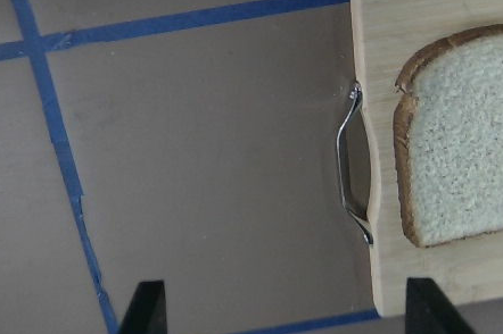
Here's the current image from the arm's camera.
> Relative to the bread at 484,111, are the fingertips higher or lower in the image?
lower
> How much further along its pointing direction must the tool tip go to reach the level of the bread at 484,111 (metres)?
around 0.170 metres
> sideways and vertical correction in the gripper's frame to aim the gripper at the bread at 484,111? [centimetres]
13.6 centimetres right and 4.3 centimetres up
